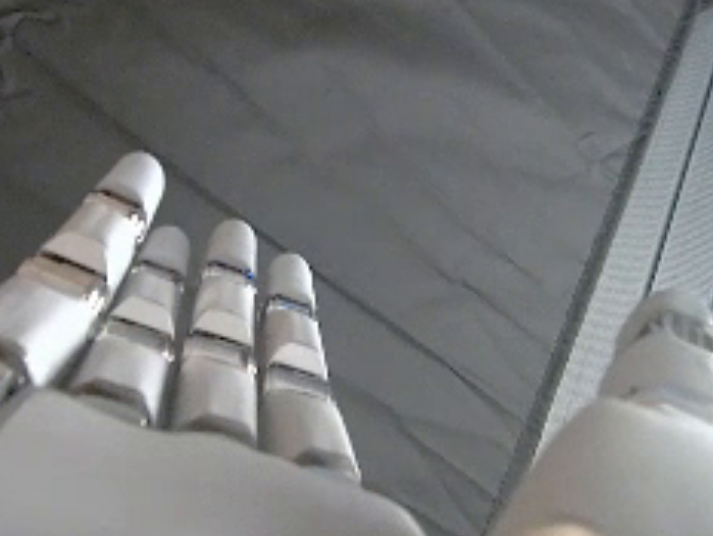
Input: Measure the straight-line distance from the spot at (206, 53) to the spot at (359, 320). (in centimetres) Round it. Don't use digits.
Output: thirty-two centimetres
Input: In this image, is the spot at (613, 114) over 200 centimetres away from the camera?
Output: no
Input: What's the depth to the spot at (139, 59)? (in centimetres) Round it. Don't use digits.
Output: sixty-six centimetres
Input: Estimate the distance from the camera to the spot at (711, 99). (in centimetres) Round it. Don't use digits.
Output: two hundred eleven centimetres
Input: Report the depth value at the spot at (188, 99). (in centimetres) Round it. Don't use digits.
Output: sixty-nine centimetres
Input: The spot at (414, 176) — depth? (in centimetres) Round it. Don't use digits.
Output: eighty-four centimetres
